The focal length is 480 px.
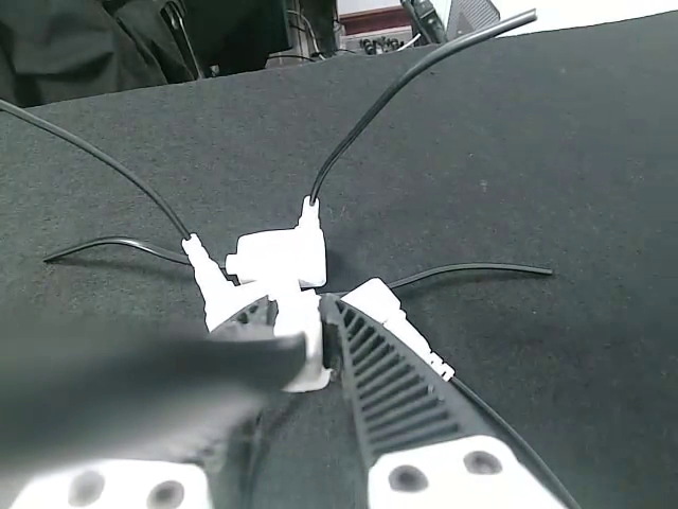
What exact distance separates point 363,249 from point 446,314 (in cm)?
6.1

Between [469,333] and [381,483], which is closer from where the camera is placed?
[381,483]

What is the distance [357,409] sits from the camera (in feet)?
0.31

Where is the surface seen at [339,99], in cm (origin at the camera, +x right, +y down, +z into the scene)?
(0.5, -11.1, 36.2)

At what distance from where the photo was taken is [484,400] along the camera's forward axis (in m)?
0.22

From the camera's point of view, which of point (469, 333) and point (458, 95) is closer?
point (469, 333)

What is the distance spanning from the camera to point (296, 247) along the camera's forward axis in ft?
0.84

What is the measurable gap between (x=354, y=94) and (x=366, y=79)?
20mm

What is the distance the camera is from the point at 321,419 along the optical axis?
22.7 centimetres

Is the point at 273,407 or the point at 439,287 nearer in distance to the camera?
the point at 273,407

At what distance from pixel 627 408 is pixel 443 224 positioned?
0.13 m

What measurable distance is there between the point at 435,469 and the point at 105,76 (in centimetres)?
52.3

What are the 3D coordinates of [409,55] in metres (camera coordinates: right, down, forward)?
(0.061, -0.152, 0.385)

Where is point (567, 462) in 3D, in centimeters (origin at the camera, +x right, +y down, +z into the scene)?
(10.0, 9.2, 20.5)

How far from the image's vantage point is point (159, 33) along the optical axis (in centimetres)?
55.3

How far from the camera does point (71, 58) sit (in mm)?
480

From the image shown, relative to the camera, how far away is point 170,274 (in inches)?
11.26

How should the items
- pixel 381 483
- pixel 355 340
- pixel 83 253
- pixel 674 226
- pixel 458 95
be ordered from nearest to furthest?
pixel 381 483 → pixel 355 340 → pixel 674 226 → pixel 83 253 → pixel 458 95

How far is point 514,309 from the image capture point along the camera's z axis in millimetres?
249

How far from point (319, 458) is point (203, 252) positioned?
110mm

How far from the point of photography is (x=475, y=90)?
35.2cm

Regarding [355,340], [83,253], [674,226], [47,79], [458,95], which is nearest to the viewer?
[355,340]

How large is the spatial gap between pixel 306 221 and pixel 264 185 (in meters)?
0.09
